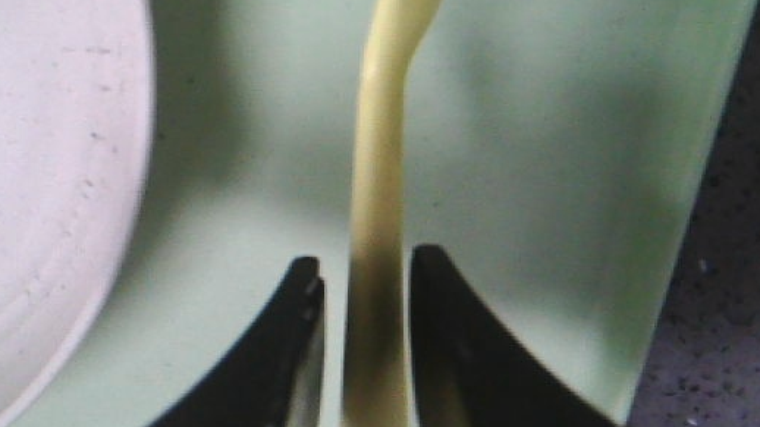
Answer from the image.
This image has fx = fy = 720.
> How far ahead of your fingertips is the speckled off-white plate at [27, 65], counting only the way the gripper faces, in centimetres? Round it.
5 centimetres.
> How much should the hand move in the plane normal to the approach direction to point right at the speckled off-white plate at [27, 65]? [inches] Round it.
3 inches to the left, 1 inch up.
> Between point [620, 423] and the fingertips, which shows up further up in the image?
In the image, the fingertips appear further up.
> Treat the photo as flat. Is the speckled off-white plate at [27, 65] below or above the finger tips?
In the photo, the speckled off-white plate at [27, 65] is above the finger tips.
